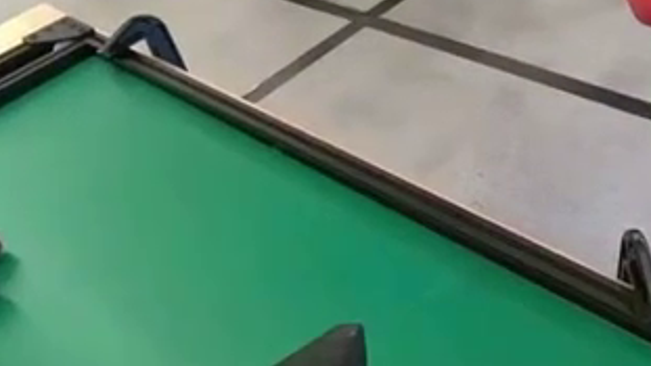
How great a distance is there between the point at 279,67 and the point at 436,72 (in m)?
0.53

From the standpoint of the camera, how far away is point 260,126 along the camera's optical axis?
0.67 m

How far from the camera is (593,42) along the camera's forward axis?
2.09 meters

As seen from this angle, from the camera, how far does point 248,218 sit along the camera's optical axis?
59.8 centimetres

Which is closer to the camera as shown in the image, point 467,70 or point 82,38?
point 82,38

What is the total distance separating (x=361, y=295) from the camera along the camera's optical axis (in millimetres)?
507

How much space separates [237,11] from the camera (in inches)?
106.20

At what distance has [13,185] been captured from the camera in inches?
27.80

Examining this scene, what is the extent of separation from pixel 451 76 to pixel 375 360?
1.76 metres

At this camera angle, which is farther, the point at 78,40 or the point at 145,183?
the point at 78,40

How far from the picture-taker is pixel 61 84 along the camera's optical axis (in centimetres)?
82.7

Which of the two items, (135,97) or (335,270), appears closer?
(335,270)

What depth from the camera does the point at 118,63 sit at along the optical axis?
832mm

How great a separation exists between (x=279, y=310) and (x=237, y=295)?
3.9 centimetres

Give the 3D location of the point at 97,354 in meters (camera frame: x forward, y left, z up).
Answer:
(0.526, 0.164, -0.127)

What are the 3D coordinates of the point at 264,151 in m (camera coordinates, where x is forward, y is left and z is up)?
(0.661, 0.053, 0.028)

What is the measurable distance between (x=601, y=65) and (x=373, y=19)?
2.749 feet

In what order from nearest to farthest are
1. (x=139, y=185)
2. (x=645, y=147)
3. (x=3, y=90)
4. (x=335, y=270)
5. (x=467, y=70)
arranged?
(x=335, y=270) → (x=139, y=185) → (x=3, y=90) → (x=645, y=147) → (x=467, y=70)

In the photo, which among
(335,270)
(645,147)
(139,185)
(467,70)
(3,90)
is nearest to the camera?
(335,270)

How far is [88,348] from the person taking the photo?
0.53 metres

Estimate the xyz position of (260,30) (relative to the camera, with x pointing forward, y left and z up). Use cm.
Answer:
(255.8, 21.5, 54.2)

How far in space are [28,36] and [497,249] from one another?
65.9cm

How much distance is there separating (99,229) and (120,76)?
245mm
